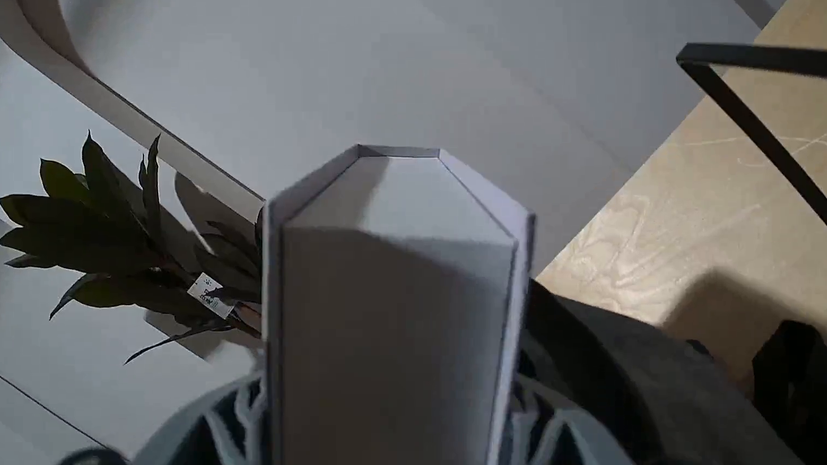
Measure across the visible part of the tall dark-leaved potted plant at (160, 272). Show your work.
Actual size ≈ 62.8 cm
Endpoints: (41, 183), (237, 330)
Size in the image = sqrt((237 - 41)^2 + (330 - 183)^2) = 245 px
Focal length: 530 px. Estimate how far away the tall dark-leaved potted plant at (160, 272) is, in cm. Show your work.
Distance = focal length * actual size / size in the image = 530 * 62.8 / 245 = 135.9 cm
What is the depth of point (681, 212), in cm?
34.0
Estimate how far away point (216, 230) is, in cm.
152.0
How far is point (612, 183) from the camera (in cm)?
163.7
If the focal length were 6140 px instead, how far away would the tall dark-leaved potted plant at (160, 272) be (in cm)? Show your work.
Distance = focal length * actual size / size in the image = 6140 * 62.8 / 245 = 1573.8 cm
